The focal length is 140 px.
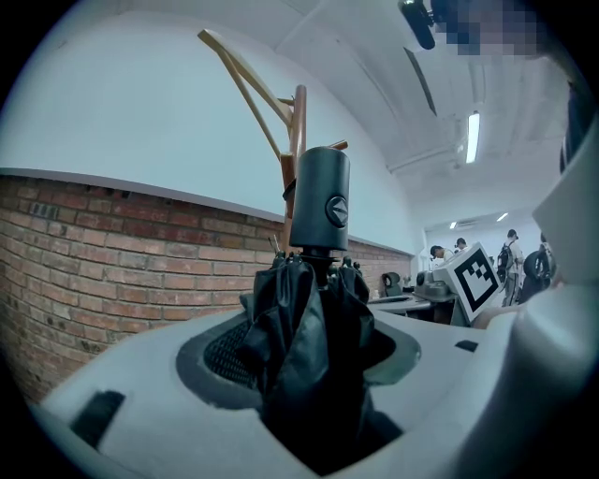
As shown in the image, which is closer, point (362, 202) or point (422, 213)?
point (362, 202)

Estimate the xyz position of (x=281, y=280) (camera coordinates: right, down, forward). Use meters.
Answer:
(-0.011, 0.025, 0.082)

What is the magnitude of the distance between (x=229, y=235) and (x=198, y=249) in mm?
135

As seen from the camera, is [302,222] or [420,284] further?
[420,284]

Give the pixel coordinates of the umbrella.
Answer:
[309, 327]

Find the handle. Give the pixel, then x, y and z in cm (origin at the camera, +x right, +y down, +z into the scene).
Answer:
[320, 201], at (1.4, -2.6, 9.4)

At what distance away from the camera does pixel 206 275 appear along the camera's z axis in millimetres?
474

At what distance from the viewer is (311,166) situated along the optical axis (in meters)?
0.097

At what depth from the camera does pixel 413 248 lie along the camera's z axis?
2.429m

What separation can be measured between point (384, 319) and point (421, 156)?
2.777 m

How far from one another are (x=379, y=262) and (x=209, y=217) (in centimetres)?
163.9

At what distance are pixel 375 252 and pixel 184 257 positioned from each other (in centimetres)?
160.2

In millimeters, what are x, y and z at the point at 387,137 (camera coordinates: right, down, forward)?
(1351, -1574, 1685)

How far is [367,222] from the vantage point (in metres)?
1.086

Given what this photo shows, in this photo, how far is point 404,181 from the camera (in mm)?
2447

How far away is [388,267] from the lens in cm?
167.0

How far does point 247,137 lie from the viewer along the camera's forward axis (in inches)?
20.09

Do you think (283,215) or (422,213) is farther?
(422,213)

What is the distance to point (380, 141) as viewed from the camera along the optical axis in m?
1.793
